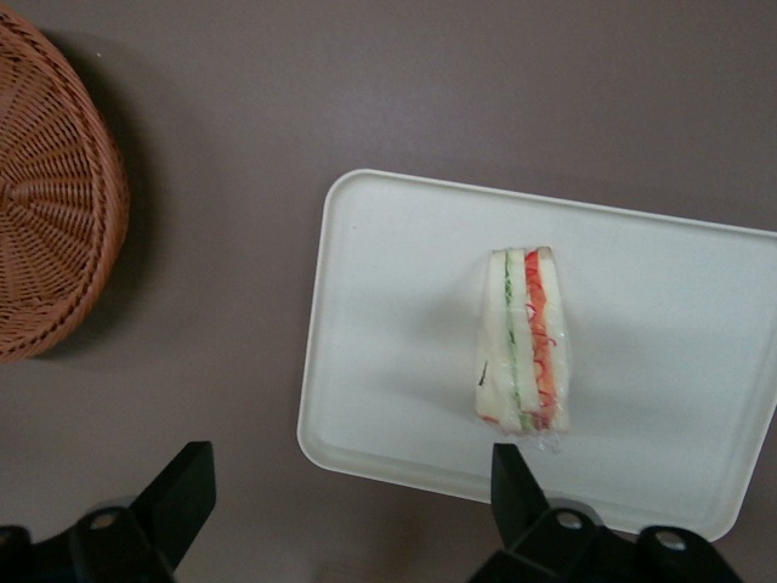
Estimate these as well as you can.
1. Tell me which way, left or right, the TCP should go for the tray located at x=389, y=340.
Right
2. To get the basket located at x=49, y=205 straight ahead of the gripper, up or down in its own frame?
Up
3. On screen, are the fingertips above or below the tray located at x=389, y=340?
Below
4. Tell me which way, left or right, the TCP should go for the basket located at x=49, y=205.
Left
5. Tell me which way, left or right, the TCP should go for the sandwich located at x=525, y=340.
Right
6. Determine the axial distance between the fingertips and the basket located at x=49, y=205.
26.4 centimeters
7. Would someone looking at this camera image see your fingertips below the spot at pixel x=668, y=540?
No
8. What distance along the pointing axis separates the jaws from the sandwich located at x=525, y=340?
16.8 centimeters
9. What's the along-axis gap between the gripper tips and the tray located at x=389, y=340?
24.2 centimeters
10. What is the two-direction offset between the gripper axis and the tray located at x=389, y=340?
1.1 centimeters to the right, 2.5 centimeters down
